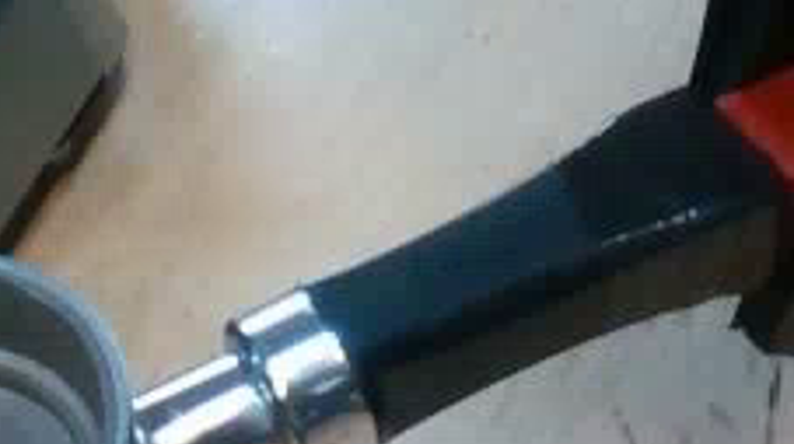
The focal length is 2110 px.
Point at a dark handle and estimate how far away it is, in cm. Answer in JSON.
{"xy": [655, 218], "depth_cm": 30.7}
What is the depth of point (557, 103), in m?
0.497
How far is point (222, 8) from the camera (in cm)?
52.9
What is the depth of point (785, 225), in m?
0.315
